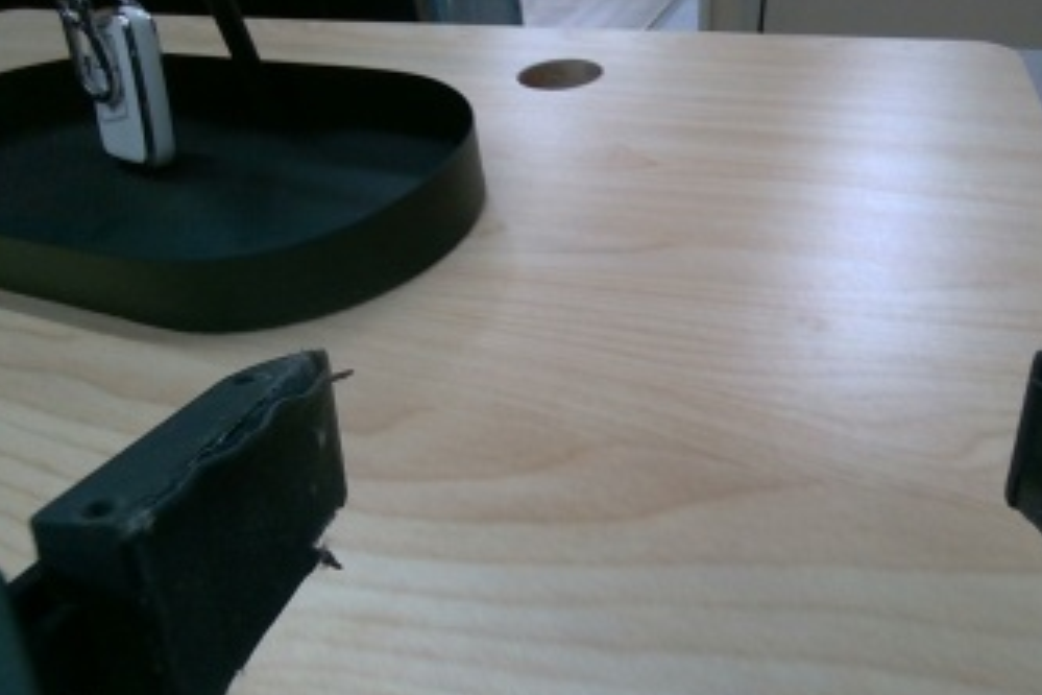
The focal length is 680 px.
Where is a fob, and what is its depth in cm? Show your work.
Position in the image: (132, 114)
Opposite edges: (118, 8), (140, 163)
Size in pixels = sqrt((140 - 118)^2 + (163 - 8)^2) = 157 px
True size: about 6.4 cm
Depth = focal length * true size / size in pixels = 680 * 6.4 / 157 = 27.7 cm
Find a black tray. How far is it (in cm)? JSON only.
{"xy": [317, 195], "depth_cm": 28.7}
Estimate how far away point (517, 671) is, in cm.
13.6
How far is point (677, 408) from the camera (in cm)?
18.8
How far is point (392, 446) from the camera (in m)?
0.183
